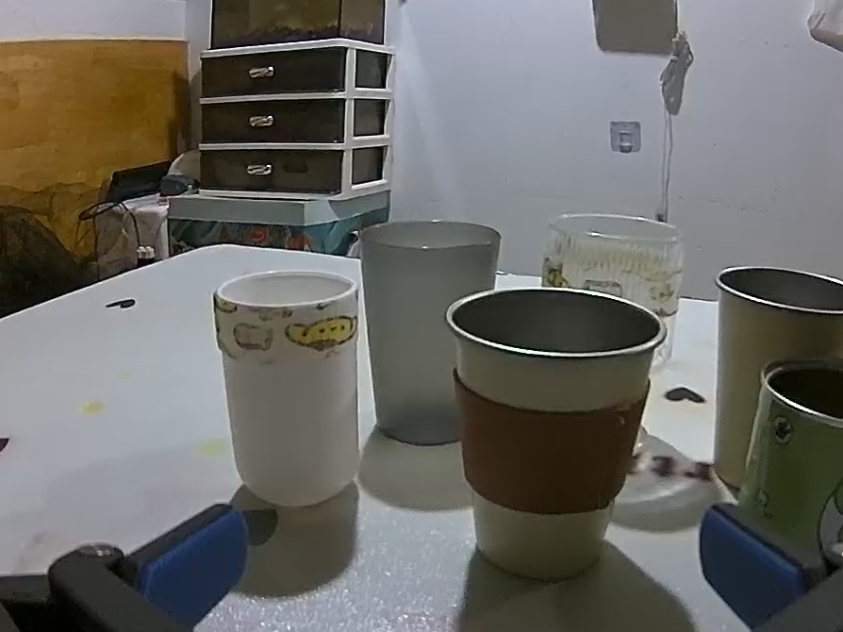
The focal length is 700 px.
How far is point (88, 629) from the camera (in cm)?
7.1
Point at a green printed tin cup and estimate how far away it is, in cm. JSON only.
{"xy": [838, 428], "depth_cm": 23.5}
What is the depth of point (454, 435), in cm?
38.8
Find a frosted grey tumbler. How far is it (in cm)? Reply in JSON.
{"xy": [419, 266], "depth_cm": 34.7}
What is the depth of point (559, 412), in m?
0.242
